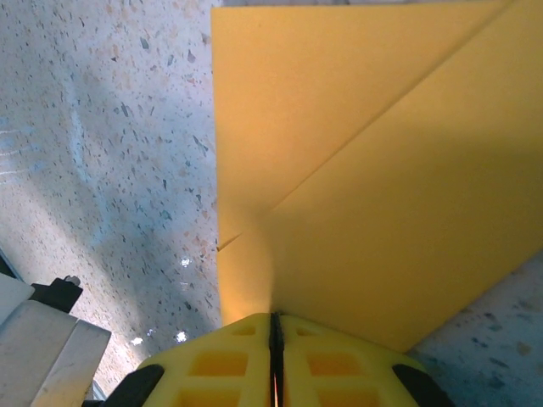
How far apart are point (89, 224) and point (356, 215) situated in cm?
15.3

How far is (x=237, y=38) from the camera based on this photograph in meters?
0.072

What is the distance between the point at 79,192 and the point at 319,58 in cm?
15.1

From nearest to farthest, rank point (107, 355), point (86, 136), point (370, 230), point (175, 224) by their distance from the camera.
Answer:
point (370, 230) → point (175, 224) → point (86, 136) → point (107, 355)

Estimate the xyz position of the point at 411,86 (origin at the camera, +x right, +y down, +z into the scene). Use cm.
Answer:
(2.2, -1.9, 5.3)

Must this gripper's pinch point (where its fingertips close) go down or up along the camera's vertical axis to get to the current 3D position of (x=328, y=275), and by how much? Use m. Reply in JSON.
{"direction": "up", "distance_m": 0.019}

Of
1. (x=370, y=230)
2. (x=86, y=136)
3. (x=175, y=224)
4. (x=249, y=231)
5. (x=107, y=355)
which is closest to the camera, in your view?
(x=370, y=230)

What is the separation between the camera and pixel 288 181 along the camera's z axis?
75mm

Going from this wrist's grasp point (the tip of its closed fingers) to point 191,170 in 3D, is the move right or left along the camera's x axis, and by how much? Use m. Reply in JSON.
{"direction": "left", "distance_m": 0.025}

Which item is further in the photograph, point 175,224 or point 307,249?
point 175,224

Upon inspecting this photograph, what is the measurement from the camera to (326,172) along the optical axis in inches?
2.67

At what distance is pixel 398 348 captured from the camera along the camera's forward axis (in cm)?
6.9

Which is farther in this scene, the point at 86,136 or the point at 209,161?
the point at 86,136

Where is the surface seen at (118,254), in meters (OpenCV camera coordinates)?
(-0.074, 0.023, 0.157)

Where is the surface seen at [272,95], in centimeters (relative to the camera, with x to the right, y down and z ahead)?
(0.0, -2.4, 7.1)

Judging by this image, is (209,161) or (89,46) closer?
(209,161)

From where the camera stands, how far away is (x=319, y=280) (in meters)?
0.078

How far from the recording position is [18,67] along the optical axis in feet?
0.556

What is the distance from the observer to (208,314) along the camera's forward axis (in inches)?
4.66

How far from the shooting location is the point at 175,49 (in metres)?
0.087

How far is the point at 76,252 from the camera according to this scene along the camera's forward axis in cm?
20.2

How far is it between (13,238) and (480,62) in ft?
1.363

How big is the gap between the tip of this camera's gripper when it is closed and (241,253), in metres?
0.024

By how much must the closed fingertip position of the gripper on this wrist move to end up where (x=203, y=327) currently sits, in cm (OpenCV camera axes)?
(-2.7, 1.1, 3.1)

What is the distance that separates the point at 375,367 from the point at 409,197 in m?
0.032
